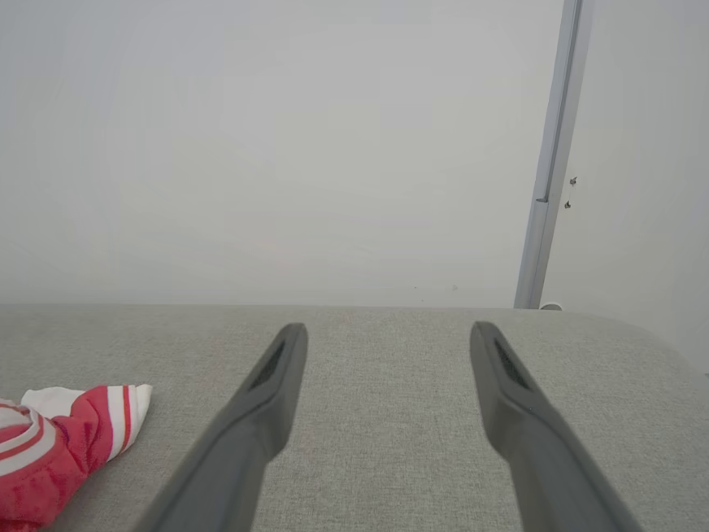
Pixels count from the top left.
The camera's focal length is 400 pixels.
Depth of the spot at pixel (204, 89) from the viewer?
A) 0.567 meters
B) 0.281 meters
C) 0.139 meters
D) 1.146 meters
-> A
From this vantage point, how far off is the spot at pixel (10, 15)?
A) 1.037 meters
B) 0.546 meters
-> B
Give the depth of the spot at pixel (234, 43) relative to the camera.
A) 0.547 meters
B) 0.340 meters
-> A
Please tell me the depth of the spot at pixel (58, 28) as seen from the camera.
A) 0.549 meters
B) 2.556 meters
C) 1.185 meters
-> A
